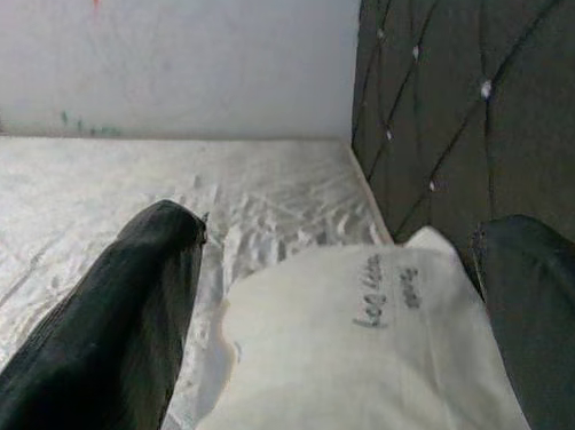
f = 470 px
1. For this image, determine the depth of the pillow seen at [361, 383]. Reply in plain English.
The camera is 37.9 cm from the pillow seen at [361, 383].
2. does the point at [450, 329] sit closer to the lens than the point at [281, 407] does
no
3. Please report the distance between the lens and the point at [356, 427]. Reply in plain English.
Around 34.6 cm.
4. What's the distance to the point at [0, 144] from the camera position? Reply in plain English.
132.3 cm.
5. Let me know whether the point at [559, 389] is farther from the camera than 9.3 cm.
no
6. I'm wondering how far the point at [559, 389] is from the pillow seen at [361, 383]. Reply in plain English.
Looks like 32.5 cm.
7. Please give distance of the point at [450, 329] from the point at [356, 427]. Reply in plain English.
Close to 15.7 cm.
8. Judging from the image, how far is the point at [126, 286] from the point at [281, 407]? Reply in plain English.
They're about 34.1 cm apart.
